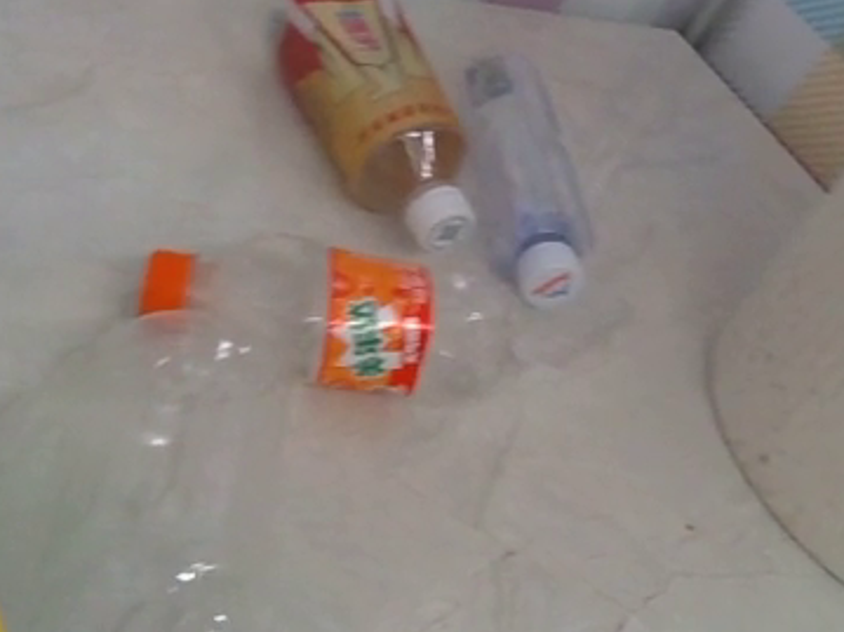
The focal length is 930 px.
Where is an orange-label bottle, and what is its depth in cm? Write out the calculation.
Position in the image: (342, 320)
Edge pixels: (373, 391), (383, 260)
Apparent span = sqrt((383 - 373)**2 + (391 - 260)**2) = 131 px
True span ~ 5.3 cm
Depth = focal length * true span / apparent span = 930 * 5.3 / 131 = 37.6 cm
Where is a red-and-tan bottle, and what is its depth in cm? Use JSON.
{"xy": [360, 85], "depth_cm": 46.1}
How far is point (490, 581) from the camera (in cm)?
36.1
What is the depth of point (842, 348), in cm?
41.7
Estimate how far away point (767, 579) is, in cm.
42.9
